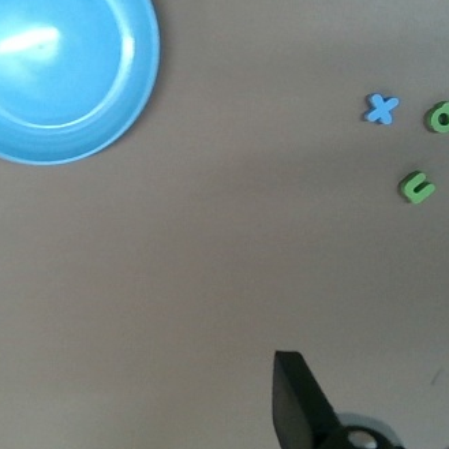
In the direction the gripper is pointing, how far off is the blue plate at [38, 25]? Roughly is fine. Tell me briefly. Roughly 31 cm.
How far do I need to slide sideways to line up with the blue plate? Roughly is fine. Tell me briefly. Maybe 9 cm to the left.
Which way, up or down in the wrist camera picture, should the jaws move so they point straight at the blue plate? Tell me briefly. Up, in the image.
